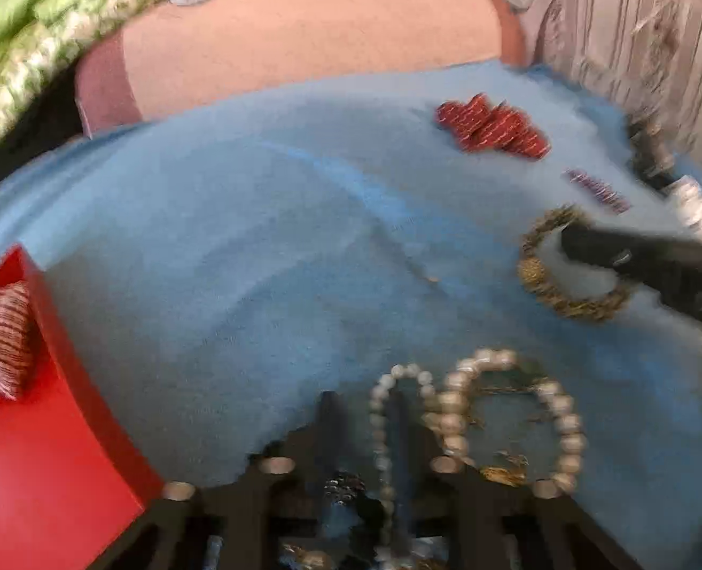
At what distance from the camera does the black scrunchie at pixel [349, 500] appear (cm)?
9.6 centimetres
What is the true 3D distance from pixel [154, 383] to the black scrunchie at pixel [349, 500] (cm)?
10.0 centimetres
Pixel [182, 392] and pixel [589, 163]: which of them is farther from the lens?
pixel [589, 163]
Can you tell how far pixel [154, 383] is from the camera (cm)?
12.6 centimetres
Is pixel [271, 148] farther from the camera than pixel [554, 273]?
yes
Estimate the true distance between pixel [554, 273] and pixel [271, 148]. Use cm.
22.9 centimetres
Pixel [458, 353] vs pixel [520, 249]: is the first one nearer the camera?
yes
